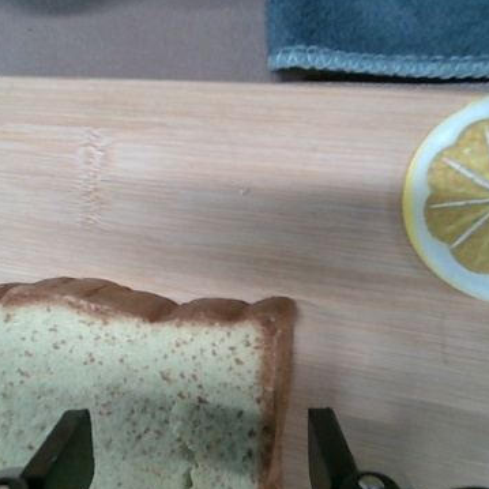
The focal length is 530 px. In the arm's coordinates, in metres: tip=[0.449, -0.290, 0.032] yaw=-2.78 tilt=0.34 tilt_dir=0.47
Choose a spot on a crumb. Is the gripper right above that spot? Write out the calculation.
Crumb: at (111, 425)
Spot straight below the gripper: (209, 416)
Offset right in the image ~ -0.037 m
Offset up in the image ~ -0.008 m
Image right, in the arm's axes = (cos(yaw), sin(yaw)) = (cos(-2.78), sin(-2.78)) = (-0.935, -0.354)
Image up, in the arm's axes = (-sin(yaw), cos(yaw)) = (0.354, -0.935)
Move = offset right * image right + offset up * image up = -0.037 * (-0.935, -0.354) + (-0.008) * (0.354, -0.935) = (0.032, 0.021) m
Goal = tip + move = (0.449, -0.290) + (0.032, 0.021) = (0.481, -0.269) m
Distance to move = sqrt(0.032**2 + 0.021**2) = 0.038 m
Lined up (within 0.02 m)? 0.038 >= 0.02, so no
